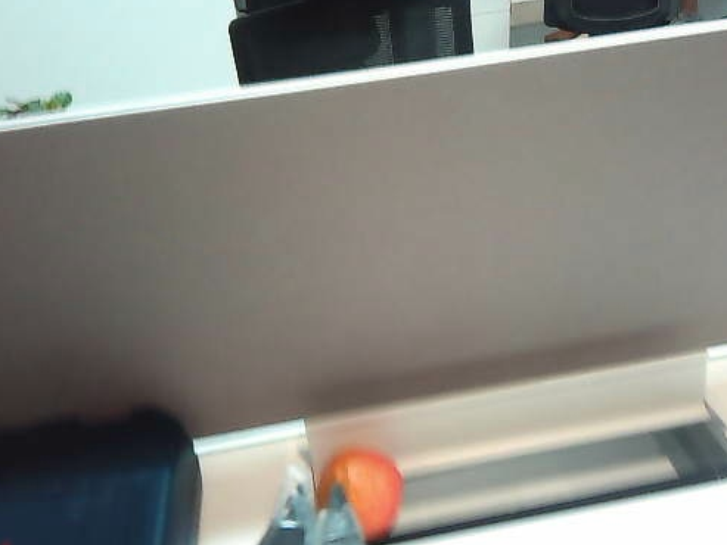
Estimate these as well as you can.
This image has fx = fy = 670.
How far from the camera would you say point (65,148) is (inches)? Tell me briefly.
Relative to the camera, point (65,148) sits at a depth of 17.4 inches.

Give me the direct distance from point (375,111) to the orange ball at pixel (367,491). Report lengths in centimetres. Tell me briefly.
Taking depth into account, point (375,111) and the orange ball at pixel (367,491) are 29.6 centimetres apart.

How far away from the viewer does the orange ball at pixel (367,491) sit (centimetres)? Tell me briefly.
The camera sees the orange ball at pixel (367,491) at a depth of 53.8 centimetres.

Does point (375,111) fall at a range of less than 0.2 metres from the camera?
no

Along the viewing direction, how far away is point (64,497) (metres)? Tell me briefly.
The distance from the camera to point (64,497) is 0.505 metres.

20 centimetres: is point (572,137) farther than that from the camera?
yes

